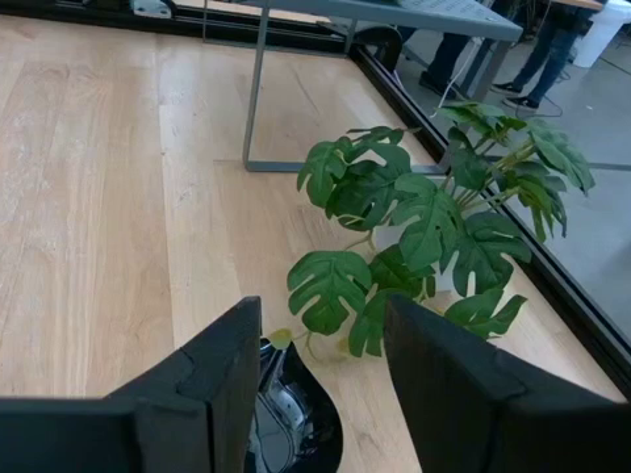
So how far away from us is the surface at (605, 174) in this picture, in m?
2.642 m.
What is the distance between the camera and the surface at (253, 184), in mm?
386 mm.
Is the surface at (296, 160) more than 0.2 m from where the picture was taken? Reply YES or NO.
YES.
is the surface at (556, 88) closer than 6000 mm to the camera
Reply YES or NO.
YES.
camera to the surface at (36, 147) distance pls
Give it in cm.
34.6 cm.
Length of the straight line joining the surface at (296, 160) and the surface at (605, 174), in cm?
280.8 cm.
